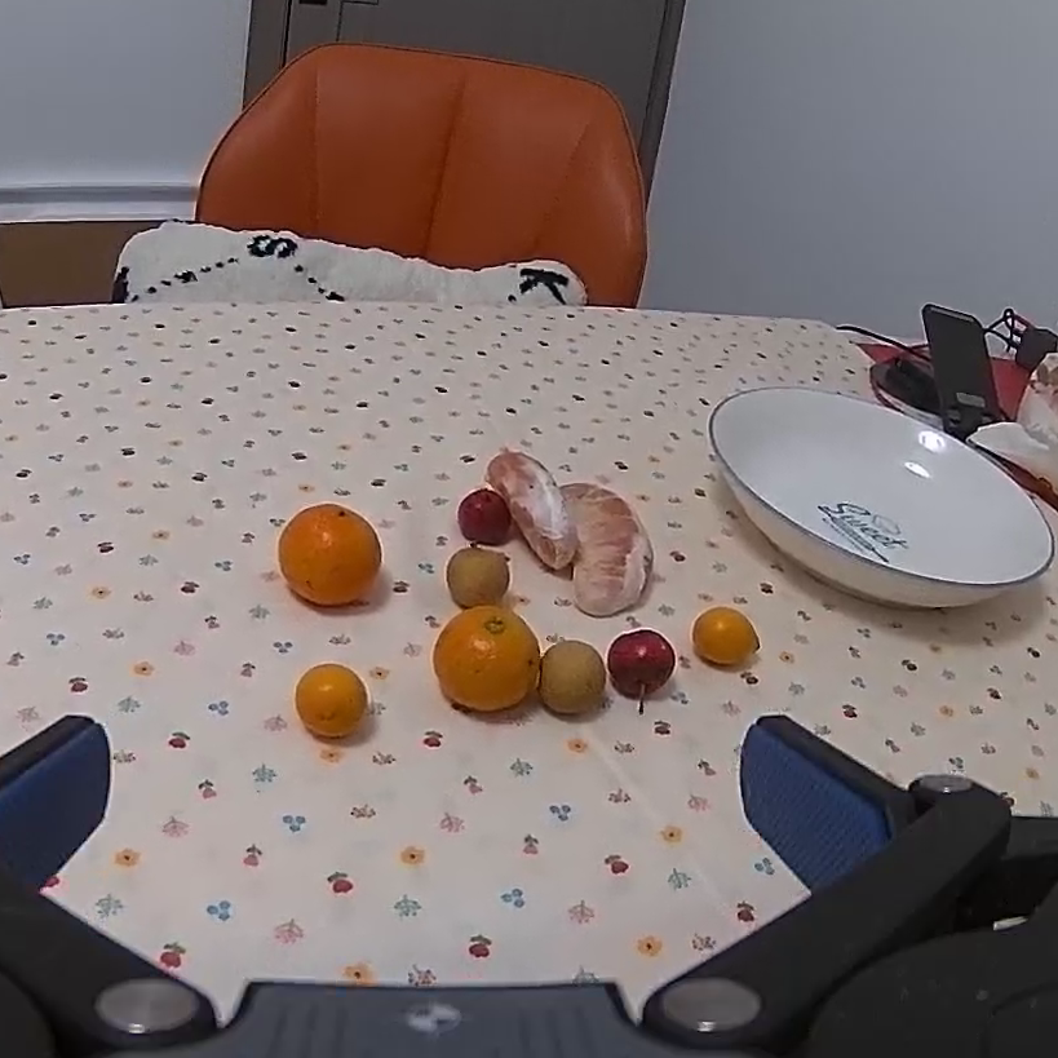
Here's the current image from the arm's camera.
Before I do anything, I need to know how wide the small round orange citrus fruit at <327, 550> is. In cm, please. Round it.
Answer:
about 4 cm
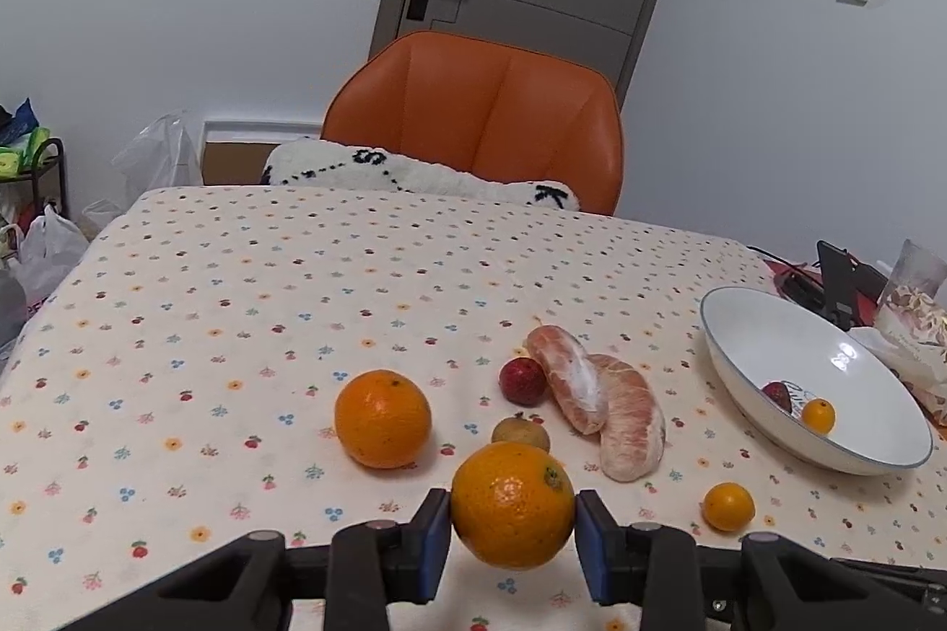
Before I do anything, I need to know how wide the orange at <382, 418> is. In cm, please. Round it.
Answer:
about 4 cm
